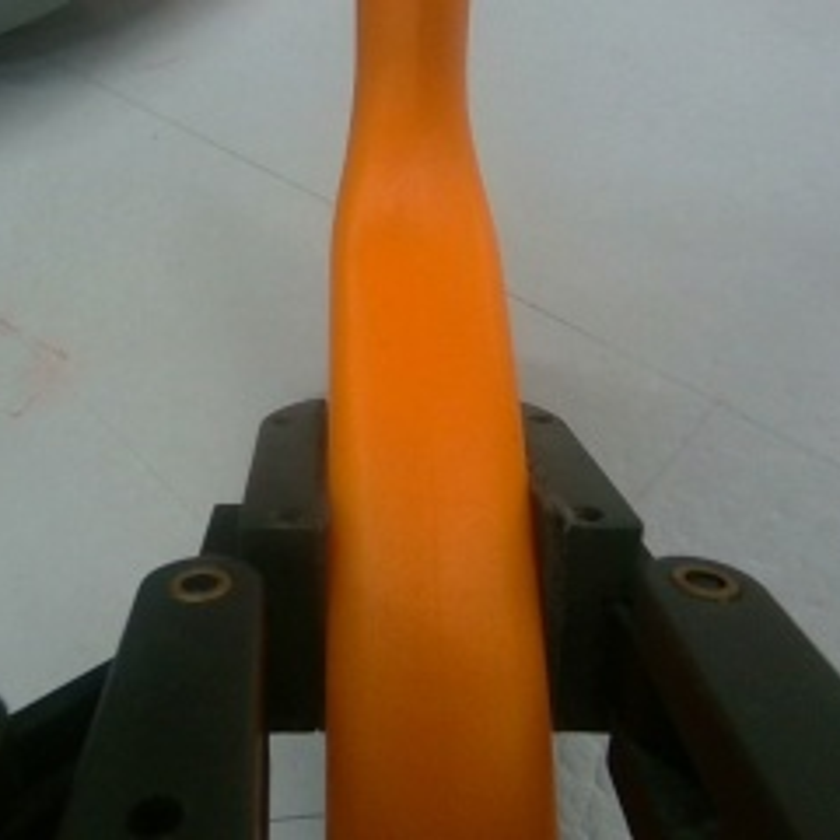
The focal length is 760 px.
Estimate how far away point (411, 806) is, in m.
0.070
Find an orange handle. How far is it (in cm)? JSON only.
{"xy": [439, 705], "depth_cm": 7.3}
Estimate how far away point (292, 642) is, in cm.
7.8
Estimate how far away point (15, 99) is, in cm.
31.4
